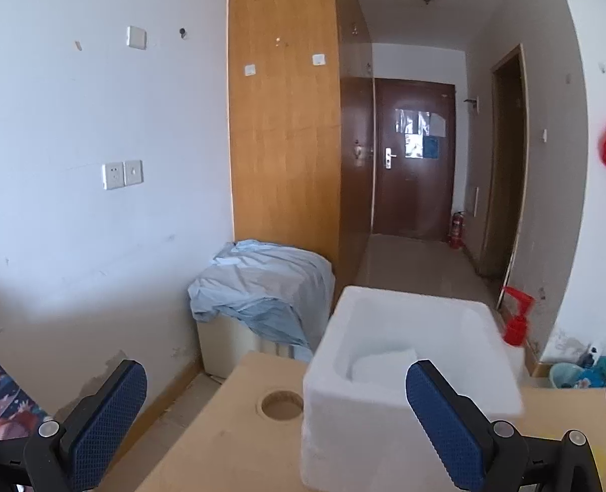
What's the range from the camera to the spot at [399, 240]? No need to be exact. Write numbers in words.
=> three hundred seventy-one centimetres
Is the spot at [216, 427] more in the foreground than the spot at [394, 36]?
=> yes
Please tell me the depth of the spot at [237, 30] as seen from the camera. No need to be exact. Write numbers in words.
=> one hundred thirty-four centimetres
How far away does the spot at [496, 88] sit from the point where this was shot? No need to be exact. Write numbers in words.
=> two hundred twelve centimetres
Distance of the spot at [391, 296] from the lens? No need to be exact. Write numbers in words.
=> thirty-four centimetres
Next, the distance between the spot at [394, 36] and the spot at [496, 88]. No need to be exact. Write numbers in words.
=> one hundred forty-seven centimetres
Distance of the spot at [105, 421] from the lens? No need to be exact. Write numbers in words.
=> six centimetres
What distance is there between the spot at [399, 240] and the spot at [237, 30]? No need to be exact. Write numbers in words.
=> three hundred one centimetres
